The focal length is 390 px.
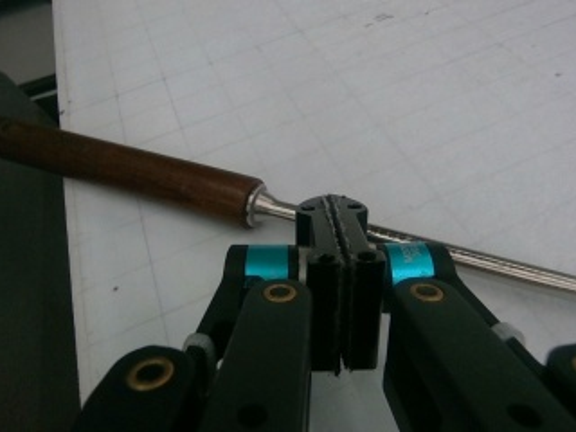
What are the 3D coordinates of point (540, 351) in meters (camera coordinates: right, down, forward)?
(0.069, 0.037, 0.106)

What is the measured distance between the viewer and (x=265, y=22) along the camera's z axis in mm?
211

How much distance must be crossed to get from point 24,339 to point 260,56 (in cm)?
15.7

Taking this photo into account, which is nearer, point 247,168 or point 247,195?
point 247,195

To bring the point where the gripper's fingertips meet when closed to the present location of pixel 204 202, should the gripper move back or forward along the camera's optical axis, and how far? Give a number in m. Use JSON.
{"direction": "forward", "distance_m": 0.027}

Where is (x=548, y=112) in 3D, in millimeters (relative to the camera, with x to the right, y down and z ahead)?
(98, -39, 146)

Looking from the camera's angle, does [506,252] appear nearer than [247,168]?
Yes

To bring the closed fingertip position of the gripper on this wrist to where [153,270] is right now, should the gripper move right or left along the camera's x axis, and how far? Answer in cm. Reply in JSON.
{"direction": "left", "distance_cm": 5.6}

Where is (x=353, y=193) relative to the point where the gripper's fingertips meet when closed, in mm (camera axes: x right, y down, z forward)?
(15, -16, 26)

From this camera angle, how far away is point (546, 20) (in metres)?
0.175

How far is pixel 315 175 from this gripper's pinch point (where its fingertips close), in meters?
0.041

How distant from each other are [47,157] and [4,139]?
2.7 centimetres

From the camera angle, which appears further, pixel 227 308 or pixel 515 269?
pixel 515 269

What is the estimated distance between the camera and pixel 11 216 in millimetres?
174

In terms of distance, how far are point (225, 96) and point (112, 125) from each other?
0.177ft

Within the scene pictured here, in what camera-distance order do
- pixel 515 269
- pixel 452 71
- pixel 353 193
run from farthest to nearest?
pixel 452 71 → pixel 353 193 → pixel 515 269

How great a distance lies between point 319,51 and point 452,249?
0.121 meters

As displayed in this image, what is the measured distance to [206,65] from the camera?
0.196m

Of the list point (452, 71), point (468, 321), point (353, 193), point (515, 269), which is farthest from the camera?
point (452, 71)

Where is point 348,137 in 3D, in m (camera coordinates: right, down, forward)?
(0.024, -0.031, 0.153)

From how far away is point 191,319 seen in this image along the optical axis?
0.409ft

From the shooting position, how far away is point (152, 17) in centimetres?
23.3

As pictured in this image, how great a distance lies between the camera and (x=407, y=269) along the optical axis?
0.264 ft

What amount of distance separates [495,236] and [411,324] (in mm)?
77

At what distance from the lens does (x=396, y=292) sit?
0.229 ft

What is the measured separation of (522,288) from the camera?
0.117 metres

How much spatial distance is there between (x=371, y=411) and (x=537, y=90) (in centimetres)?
13.6
